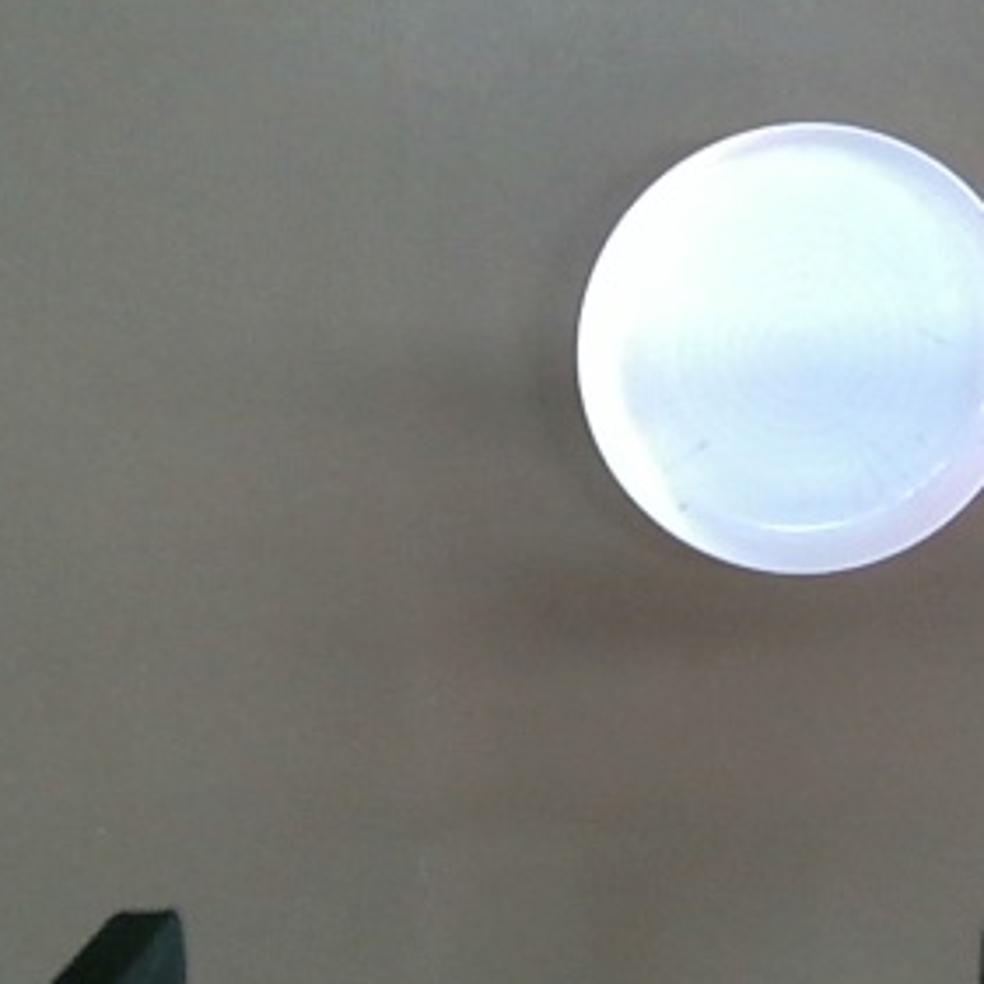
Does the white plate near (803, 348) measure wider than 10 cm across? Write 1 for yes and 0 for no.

1

